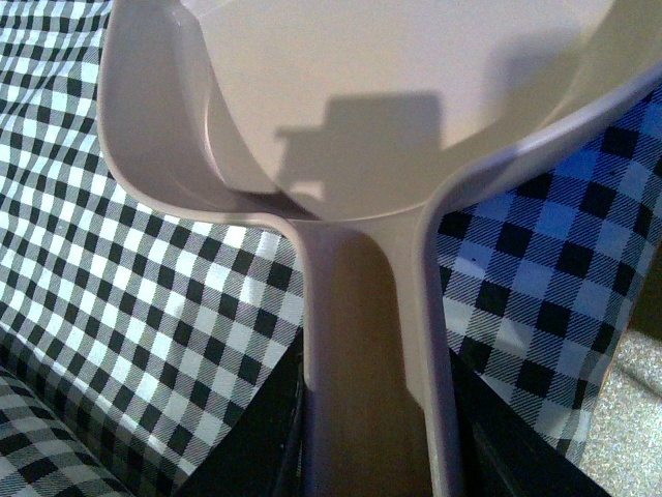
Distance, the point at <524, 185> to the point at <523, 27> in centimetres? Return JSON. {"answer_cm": 5.6}
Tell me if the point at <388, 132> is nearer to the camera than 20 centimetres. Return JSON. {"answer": true}
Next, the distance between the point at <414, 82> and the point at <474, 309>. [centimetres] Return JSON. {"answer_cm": 8.8}
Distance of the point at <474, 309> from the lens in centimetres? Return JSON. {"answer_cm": 14.4}
